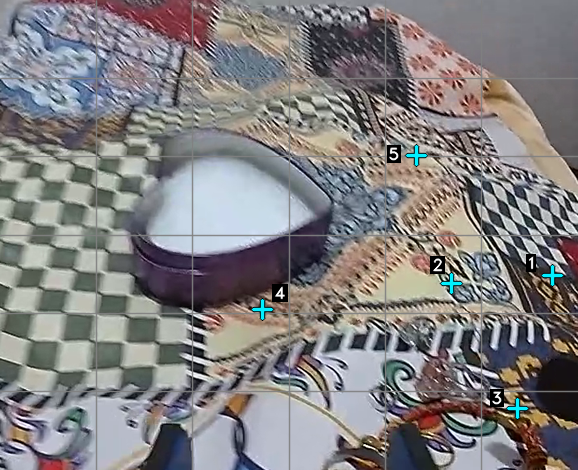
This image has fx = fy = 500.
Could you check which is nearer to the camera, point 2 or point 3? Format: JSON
{"value": "point 3"}
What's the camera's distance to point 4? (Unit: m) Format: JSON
{"value_m": 0.229}
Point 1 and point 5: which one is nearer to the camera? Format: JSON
{"value": "point 1"}
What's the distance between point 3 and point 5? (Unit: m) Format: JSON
{"value_m": 0.218}
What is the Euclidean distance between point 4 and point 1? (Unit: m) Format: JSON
{"value_m": 0.192}
